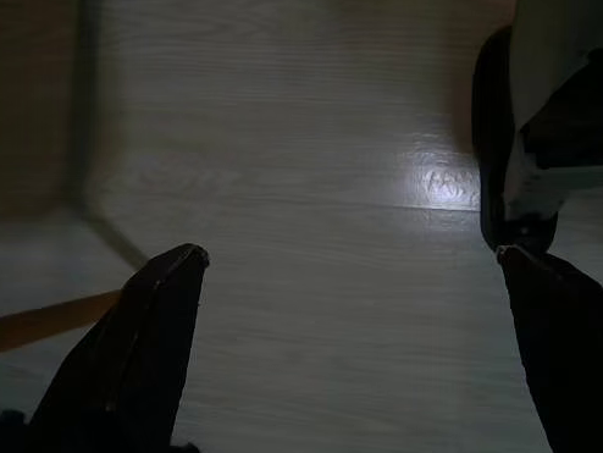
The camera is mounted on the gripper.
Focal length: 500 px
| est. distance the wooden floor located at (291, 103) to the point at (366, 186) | 11 centimeters |
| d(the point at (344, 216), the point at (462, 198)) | 12 centimeters |
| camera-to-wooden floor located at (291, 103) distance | 49 centimeters |
